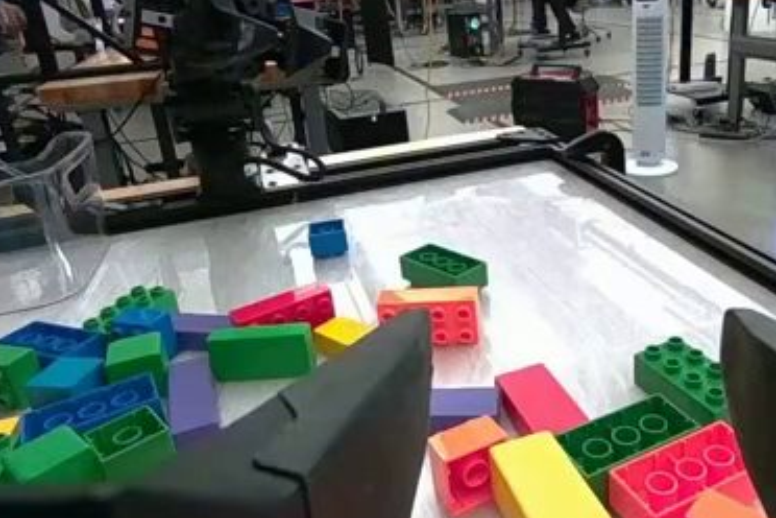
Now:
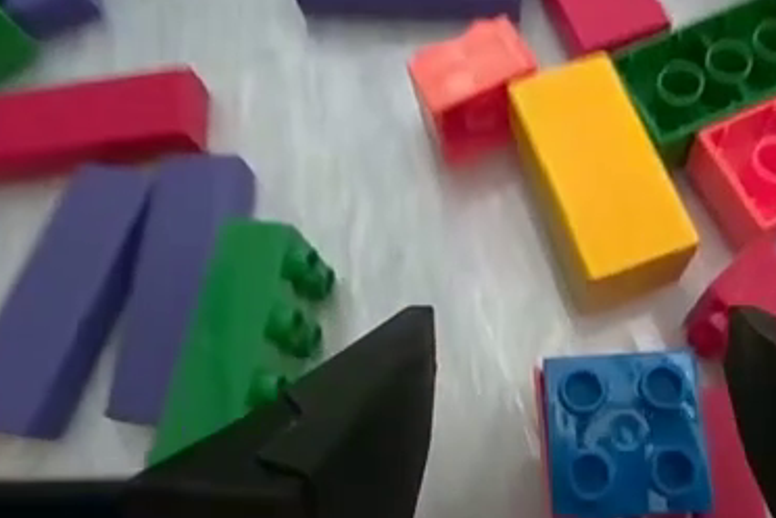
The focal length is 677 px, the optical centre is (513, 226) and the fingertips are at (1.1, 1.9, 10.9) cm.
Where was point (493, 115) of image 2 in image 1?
[481, 476]
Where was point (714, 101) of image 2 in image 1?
[618, 455]
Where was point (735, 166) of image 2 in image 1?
[634, 487]
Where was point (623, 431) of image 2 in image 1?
out of view
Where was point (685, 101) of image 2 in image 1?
[600, 456]
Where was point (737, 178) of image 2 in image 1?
[636, 493]
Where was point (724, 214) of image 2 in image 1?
[631, 516]
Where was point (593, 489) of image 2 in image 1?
out of view
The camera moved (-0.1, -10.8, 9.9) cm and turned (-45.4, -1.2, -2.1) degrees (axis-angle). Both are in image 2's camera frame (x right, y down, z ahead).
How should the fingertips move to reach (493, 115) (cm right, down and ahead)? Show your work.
Same point in image 1: (481, 476)
Lens distortion: small
With the camera's turn undone = (481, 476) rotated by (45.4, 1.2, 2.1) degrees = (496, -93)
Parallax in y = -93 - 115 = -208 px
Pixels from centre = -93 - 226 = -319 px
Depth = (focal length * move down - pixels from centre * move ahead) / parallax = (677 * (-10.8) - (-319) * 9.9) / (-208) = (-7311.6 - (-3158.1)) / (-208) = -4153.5 / (-208) = 20.0 cm
Right of the camera = (x - centre x) * depth / focal length = (493 - 513) * 20.0 / 677 = -0.6 cm
Down from the camera = (y - centre y) * depth / focal length = (115 - 226) * 20.0 / 677 = -3.3 cm
Offset = (right, down, depth) - fingertips = (-0.6, -3.3, 20.0) - (1.1, 1.9, 10.9) = (-1.7, -5.2, 9.1) cm
Would the fingertips close on that exact spot? no
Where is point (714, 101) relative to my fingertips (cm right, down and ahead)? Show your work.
Same point in image 1: (618, 455)
Lens distortion: small
With the camera's turn undone = (618, 455) rotated by (45.4, 1.2, 2.1) degrees = (642, -110)
Parallax in y = -110 - 101 = -211 px
Pixels from centre = -110 - 226 = -336 px
Depth = (focal length * move down - pixels from centre * move ahead) / parallax = (677 * (-10.8) - (-336) * 9.9) / (-211) = (-7311.6 - (-3326.4)) / (-211) = -3985.2 / (-211) = 18.9 cm
Right of the camera = (x - centre x) * depth / focal length = (714 - 513) * 18.9 / 677 = 5.6 cm
Down from the camera = (y - centre y) * depth / focal length = (101 - 226) * 18.9 / 677 = -3.5 cm
Offset = (right, down, depth) - fingertips = (5.6, -3.5, 18.9) - (1.1, 1.9, 10.9) = (4.5, -5.4, 8.0) cm
Would the fingertips close on that exact spot? no
